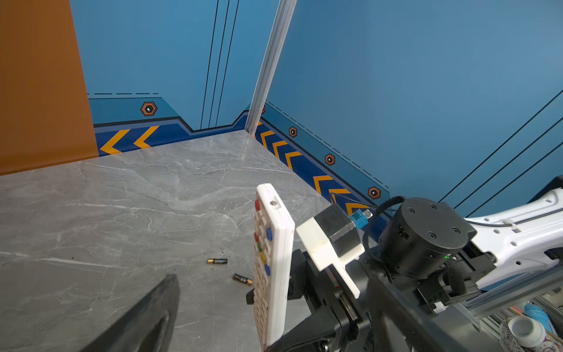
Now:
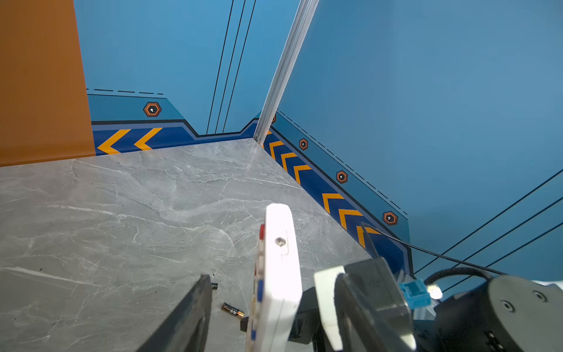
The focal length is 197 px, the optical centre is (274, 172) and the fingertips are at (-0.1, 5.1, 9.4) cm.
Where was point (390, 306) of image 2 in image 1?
[344, 227]
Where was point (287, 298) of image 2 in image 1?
[288, 227]
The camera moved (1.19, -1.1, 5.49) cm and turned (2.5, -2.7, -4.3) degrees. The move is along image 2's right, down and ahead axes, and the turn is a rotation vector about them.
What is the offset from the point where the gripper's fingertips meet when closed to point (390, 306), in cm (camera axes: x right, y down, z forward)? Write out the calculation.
Match in image 1: (344, 227)
Lens distortion: small
Without the rotation = (344, 227) rotated by (-2.5, 2.7, 4.3) degrees = (351, 243)
Shift in y = 243 - 306 = -63 px
Pixels from centre = 243 - 172 = 71 px
Depth = (focal length * move down - pixels from centre * move ahead) / shift = (197 * (-1.1) - 71 * 5.49) / (-63) = (-216.7 - 389.79) / (-63) = -606.49 / (-63) = 9.6 cm
Right of the camera: about 5.7 cm
Down from the camera: about 6.1 cm
From the fingertips = (right, down, depth) - fingertips = (5.7, 6.1, 9.6) - (-0.1, 5.1, 9.4) = (5.8, 1.0, 0.2) cm
Between the fingers? no
